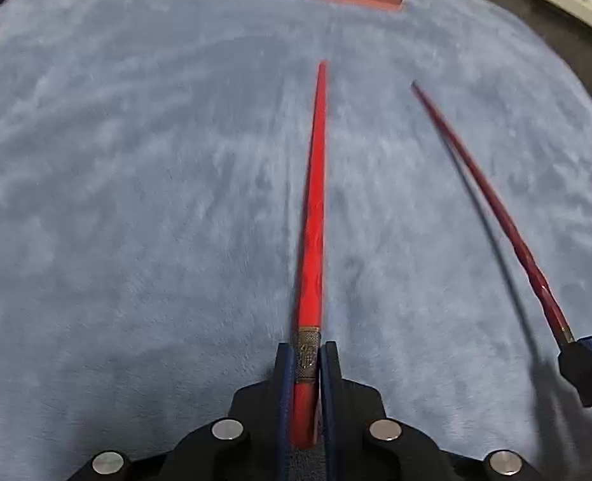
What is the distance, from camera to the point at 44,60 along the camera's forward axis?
0.210m

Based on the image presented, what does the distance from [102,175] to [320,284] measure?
114 mm

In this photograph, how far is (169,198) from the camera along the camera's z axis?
169 millimetres

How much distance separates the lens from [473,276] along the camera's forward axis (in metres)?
0.181

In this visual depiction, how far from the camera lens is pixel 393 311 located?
0.162m

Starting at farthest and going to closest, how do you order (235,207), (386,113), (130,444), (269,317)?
(386,113)
(235,207)
(269,317)
(130,444)

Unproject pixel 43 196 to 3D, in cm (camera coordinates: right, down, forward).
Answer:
(-11.9, -2.1, 15.6)

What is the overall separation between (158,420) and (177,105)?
0.162m

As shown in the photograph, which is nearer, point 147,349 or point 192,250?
point 147,349

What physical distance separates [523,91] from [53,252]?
0.395 meters

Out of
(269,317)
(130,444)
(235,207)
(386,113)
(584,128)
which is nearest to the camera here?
(130,444)

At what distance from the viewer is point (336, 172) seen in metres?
0.198

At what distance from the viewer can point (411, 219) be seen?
0.192 meters

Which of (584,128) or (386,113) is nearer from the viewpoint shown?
(386,113)

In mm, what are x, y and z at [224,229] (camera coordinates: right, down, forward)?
(-31, -5, 166)

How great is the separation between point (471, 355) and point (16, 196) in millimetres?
226

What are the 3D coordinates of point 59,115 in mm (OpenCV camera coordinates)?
(-134, -71, 184)

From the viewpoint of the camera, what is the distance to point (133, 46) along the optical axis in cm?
22.9

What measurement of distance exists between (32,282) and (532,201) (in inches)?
11.15

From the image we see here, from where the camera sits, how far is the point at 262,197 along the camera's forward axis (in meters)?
0.179

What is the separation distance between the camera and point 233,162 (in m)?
0.188

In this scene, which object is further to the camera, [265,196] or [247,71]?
[247,71]

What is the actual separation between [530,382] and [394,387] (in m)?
0.075
